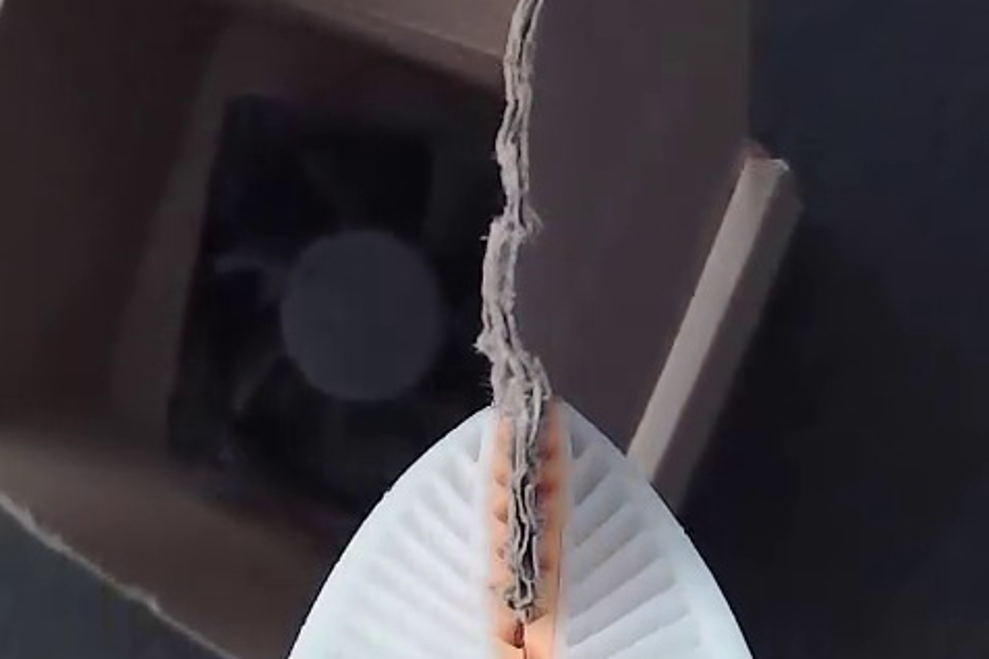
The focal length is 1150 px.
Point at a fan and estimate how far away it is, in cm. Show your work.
Position in the image: (332, 363)
Edge pixels: (311, 498), (377, 125)
Size in pixels = sqrt((377 - 311)**2 + (498 - 125)**2) = 379 px
Actual size ~ 9.5 cm
Depth = focal length * actual size / size in pixels = 1150 * 9.5 / 379 = 28.8 cm
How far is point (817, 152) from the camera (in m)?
0.265
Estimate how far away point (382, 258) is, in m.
0.275
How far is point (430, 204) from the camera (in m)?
0.275
